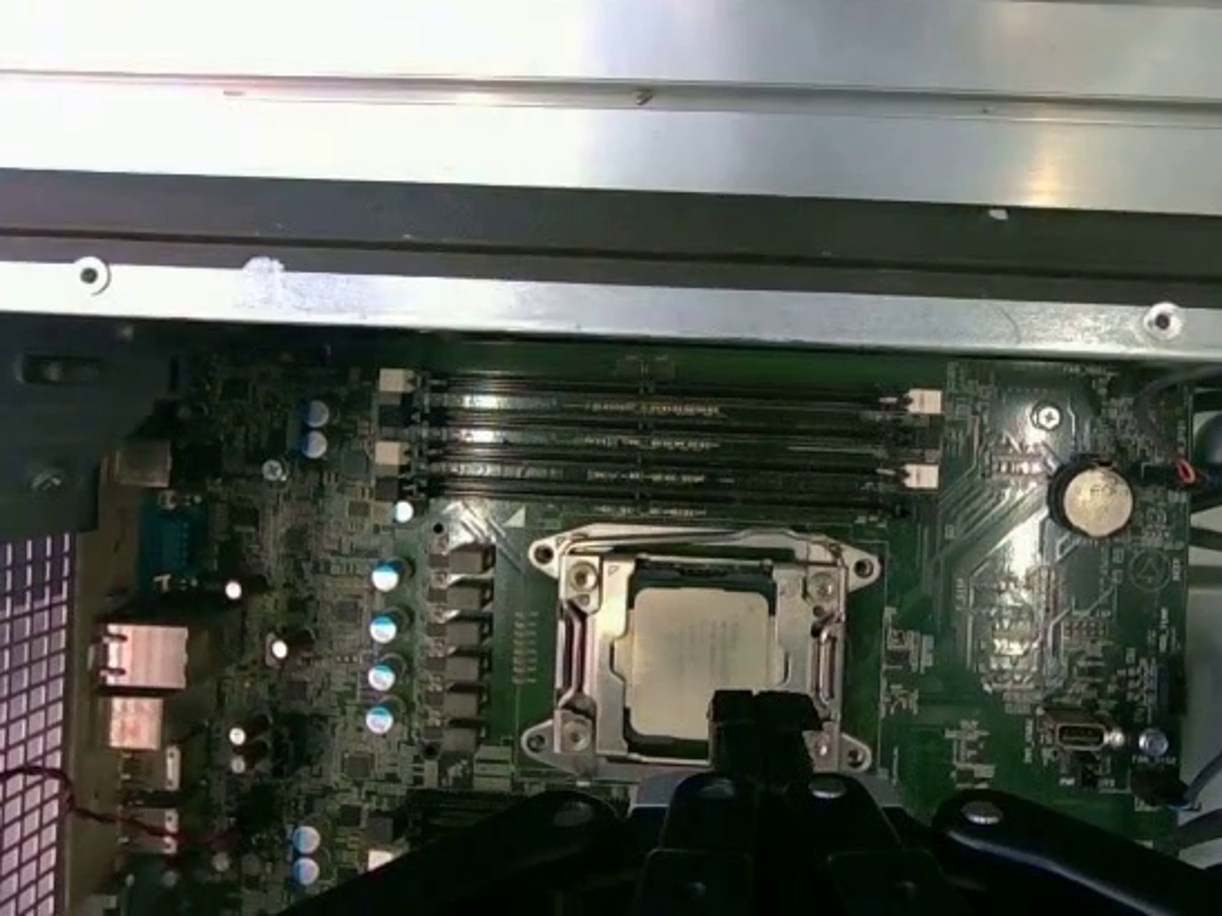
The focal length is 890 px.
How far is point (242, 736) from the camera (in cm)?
25.5
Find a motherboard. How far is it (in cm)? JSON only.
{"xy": [396, 535], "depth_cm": 26.7}
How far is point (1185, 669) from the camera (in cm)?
27.7
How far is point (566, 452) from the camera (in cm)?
26.5
